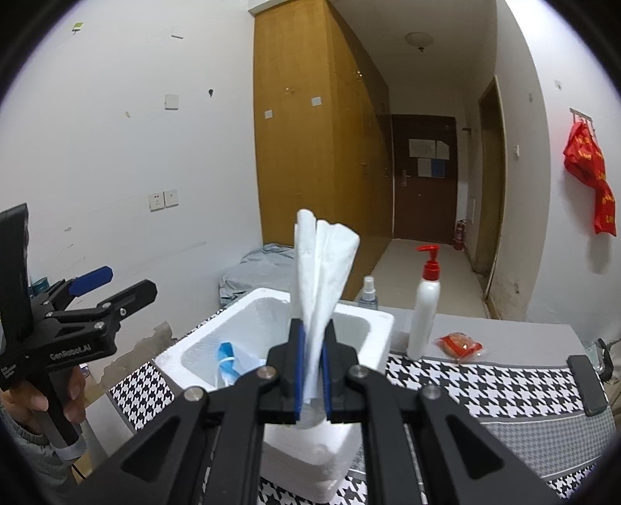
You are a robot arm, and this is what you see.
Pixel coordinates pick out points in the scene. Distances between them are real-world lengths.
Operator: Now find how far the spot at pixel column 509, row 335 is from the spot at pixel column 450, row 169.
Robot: Close to 11.5 ft.
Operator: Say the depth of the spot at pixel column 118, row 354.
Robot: 2.6 ft, roughly.
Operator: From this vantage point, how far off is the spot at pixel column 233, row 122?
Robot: Somewhere near 4.2 ft.
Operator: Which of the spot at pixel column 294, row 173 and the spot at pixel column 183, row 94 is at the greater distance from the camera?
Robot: The spot at pixel column 294, row 173, it's more distant.
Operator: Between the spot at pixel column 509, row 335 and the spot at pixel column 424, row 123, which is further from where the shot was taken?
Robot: The spot at pixel column 424, row 123, by depth.
